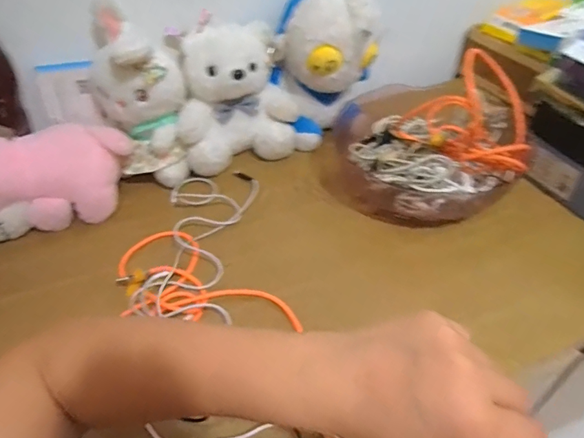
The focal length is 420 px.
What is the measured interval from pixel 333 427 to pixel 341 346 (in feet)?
0.139

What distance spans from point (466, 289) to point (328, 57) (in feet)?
1.129

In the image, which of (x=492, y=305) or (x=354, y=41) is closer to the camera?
(x=492, y=305)

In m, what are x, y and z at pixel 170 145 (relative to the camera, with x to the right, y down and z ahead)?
(-0.178, -0.108, 0.597)

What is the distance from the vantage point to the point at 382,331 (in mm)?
248

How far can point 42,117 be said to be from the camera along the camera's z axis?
559mm

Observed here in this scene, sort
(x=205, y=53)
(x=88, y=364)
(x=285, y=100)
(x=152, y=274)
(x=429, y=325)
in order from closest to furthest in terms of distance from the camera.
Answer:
1. (x=429, y=325)
2. (x=88, y=364)
3. (x=152, y=274)
4. (x=205, y=53)
5. (x=285, y=100)

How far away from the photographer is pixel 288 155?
67.4cm

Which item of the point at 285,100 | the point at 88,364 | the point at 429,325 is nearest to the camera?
the point at 429,325

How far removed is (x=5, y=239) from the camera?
0.541 metres

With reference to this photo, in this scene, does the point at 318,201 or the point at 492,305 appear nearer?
the point at 492,305

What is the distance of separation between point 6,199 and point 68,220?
9.0cm

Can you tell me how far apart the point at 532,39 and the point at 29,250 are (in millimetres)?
796

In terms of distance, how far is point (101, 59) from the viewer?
20.92 inches

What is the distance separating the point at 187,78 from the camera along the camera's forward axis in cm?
57.2

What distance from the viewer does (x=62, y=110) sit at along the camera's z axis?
1.900 ft

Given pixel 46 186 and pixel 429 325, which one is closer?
pixel 429 325

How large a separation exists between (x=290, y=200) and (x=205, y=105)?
18.4 centimetres

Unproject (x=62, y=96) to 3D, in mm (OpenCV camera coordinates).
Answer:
(-327, -175, 567)

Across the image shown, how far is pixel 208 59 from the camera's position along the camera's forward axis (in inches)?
21.92

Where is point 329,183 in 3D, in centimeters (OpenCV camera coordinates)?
(5.5, -5.5, 63.0)

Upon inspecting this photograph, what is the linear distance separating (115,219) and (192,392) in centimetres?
38.6

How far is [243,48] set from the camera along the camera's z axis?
0.566m
